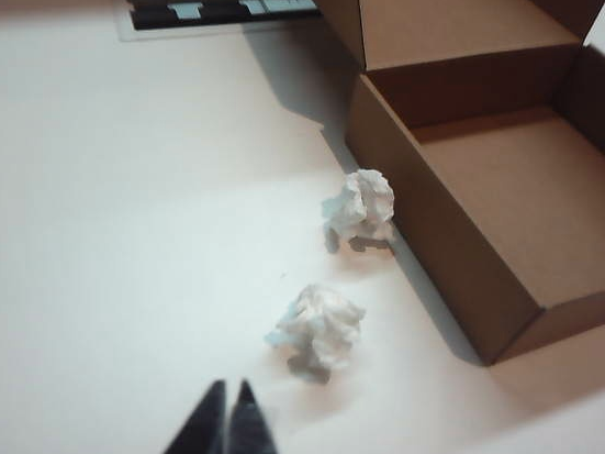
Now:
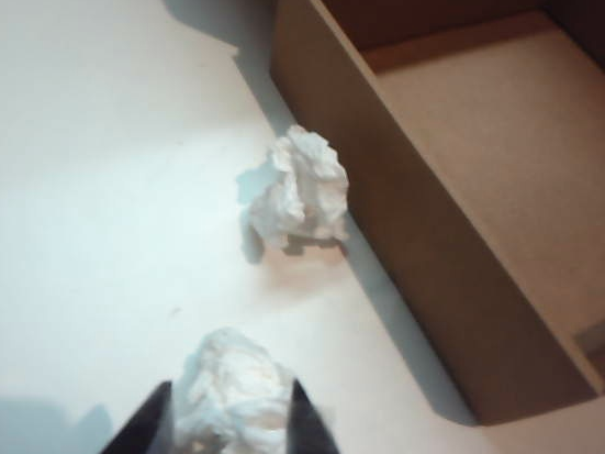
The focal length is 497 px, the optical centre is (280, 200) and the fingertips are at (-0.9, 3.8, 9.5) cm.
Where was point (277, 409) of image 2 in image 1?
[351, 313]
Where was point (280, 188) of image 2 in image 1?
[351, 201]
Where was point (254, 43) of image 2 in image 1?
[334, 122]
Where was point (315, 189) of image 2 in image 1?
[374, 201]
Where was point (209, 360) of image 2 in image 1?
[306, 293]
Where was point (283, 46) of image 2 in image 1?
[355, 124]
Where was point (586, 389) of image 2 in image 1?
[536, 308]
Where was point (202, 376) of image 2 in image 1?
[303, 300]
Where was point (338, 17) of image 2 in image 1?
[393, 105]
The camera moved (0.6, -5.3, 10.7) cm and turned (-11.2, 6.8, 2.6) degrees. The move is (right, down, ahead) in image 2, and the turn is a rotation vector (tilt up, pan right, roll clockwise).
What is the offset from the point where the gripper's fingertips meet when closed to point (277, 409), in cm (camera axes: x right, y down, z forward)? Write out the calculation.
Match in image 1: (351, 313)
Lens distortion: small
With the camera's turn undone = (351, 313) rotated by (11.2, -6.8, -2.6) degrees = (293, 211)
Shift in y = 211 - 409 = -198 px
Pixels from centre = 211 - 200 = 11 px
Depth = (focal length * move down - pixels from centre * move ahead) / shift = (497 * (-5.3) - 11 * 10.7) / (-198) = (-2634.1 - 117.7) / (-198) = -2751.8 / (-198) = 13.9 cm
Right of the camera = (x - centre x) * depth / focal length = (277 - 280) * 13.9 / 497 = -0.1 cm
Down from the camera = (y - centre y) * depth / focal length = (409 - 200) * 13.9 / 497 = 5.8 cm
From the fingertips = (right, down, depth) - fingertips = (-0.1, 5.8, 13.9) - (-0.9, 3.8, 9.5) = (0.8, 2.0, 4.4) cm
Between the fingers? no
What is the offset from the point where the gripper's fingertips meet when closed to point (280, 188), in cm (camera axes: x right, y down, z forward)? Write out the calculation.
Match in image 1: (351, 201)
Lens distortion: small
With the camera's turn undone = (351, 201) rotated by (11.2, -6.8, -2.6) degrees = (290, 101)
Shift in y = 101 - 188 = -87 px
Pixels from centre = 101 - 200 = -99 px
Depth = (focal length * move down - pixels from centre * move ahead) / shift = (497 * (-5.3) - (-99) * 10.7) / (-87) = (-2634.1 - (-1059.3)) / (-87) = -1574.8 / (-87) = 18.1 cm
Right of the camera = (x - centre x) * depth / focal length = (280 - 280) * 18.1 / 497 = 0.0 cm
Down from the camera = (y - centre y) * depth / focal length = (188 - 200) * 18.1 / 497 = -0.4 cm
From the fingertips = (right, down, depth) - fingertips = (0.0, -0.4, 18.1) - (-0.9, 3.8, 9.5) = (0.9, -4.2, 8.6) cm
Between the fingers? no
